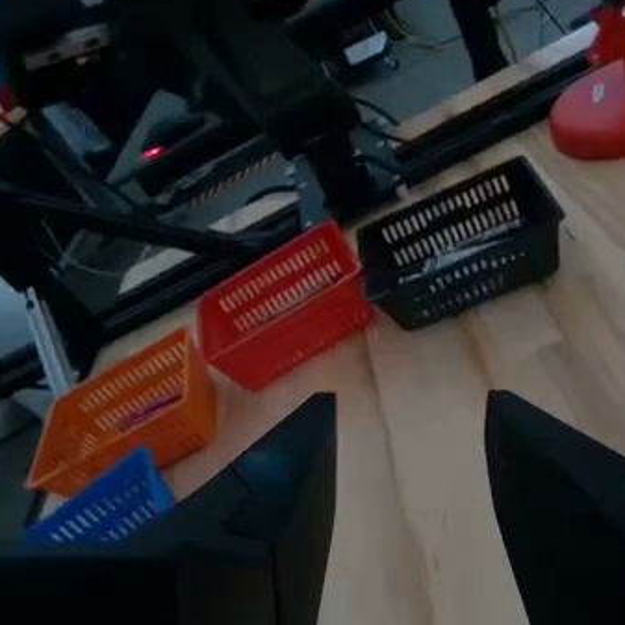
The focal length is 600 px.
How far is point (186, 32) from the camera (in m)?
0.31
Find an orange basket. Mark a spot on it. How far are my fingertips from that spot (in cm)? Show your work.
Where the fingertips would meet: at (416, 412), depth: about 10.9 cm
Orange basket: at (169, 427), depth: about 46.8 cm
Forward = object depth - fingertip depth = 46.8 - 10.9 = 35.9 cm
Right of the fingertips: about -15.7 cm
Down from the fingertips: about 7.3 cm
Straight-line distance = sqrt(forward^2 + right^2 + down^2) = sqrt(35.9^2 + (-15.7)^2 + 7.3^2) = 39.9 cm
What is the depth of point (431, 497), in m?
0.36
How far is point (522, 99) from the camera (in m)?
0.67
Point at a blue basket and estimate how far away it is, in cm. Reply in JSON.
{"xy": [123, 501], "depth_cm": 44.1}
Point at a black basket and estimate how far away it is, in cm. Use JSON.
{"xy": [473, 262], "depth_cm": 43.0}
